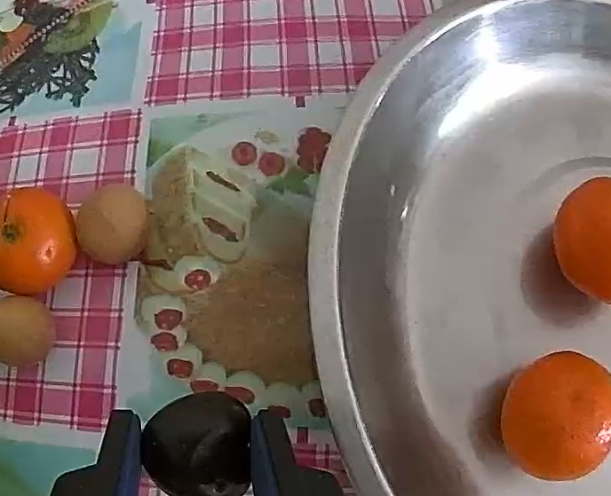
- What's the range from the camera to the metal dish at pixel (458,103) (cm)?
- 19.2 cm
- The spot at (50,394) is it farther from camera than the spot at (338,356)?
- Yes
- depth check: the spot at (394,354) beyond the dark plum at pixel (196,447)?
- Yes
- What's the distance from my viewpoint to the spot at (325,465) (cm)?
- 16.1 cm
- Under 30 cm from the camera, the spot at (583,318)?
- Yes
